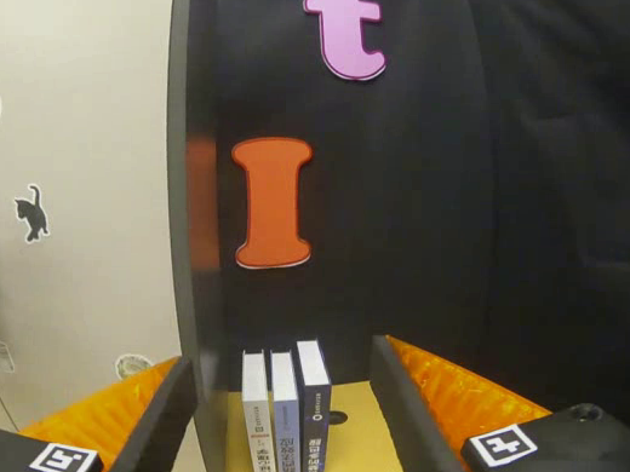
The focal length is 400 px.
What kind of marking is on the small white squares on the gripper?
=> Black-and-white blocky, code-like patterns
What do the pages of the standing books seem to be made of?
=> Paper
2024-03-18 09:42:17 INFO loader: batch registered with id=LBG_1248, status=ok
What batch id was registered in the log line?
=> LBG_1248
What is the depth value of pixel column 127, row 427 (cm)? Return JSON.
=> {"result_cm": 9.1}
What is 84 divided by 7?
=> 12
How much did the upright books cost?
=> The photo doesn't show their price, so I can't tell.
